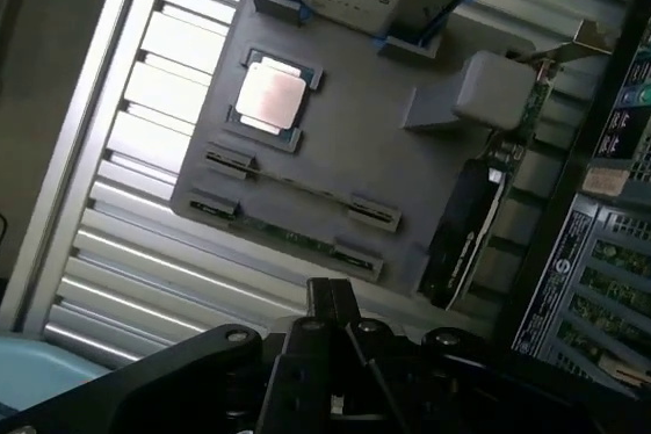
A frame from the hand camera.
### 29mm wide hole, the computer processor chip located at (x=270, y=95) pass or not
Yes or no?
No

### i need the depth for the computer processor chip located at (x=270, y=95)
321mm

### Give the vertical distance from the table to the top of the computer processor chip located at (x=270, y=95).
23mm

